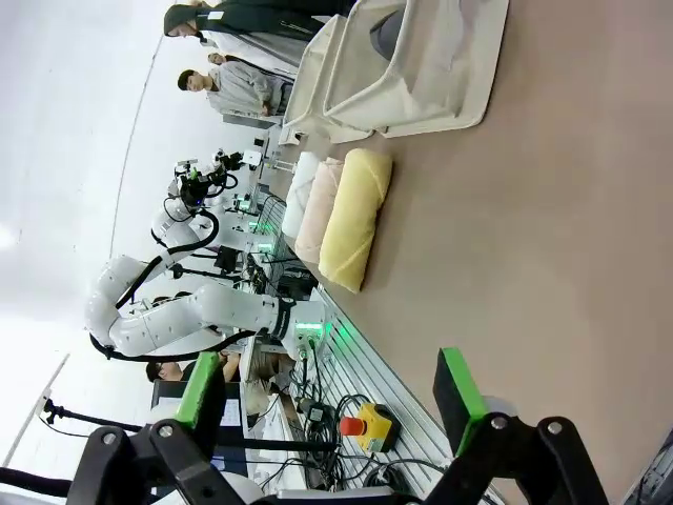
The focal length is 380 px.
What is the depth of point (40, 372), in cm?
351.1
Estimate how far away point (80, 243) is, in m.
4.250
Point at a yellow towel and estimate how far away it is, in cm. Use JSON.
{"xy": [365, 178], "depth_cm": 57.1}
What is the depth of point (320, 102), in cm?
63.3
